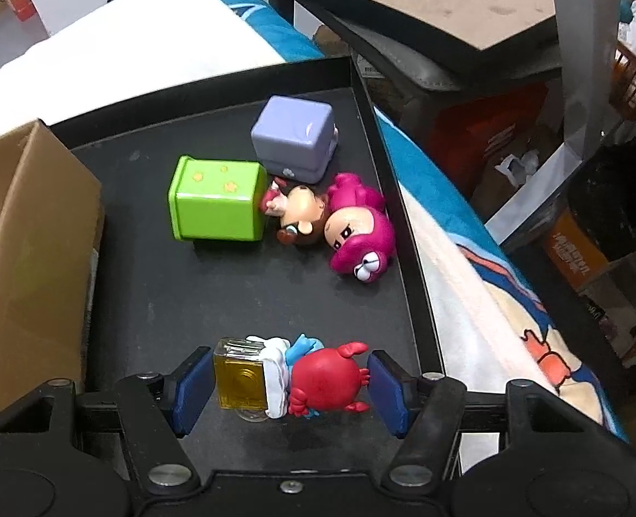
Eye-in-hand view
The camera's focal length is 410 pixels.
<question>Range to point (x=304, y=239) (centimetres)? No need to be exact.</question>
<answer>22 cm</answer>
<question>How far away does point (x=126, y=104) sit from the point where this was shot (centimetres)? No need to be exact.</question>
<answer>28 cm</answer>
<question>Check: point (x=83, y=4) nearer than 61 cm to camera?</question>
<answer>nope</answer>
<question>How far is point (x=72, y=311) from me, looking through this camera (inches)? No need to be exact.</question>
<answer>8 in</answer>
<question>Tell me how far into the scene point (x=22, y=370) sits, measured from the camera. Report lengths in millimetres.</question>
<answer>148 mm</answer>
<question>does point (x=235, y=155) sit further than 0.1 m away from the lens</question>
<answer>yep</answer>
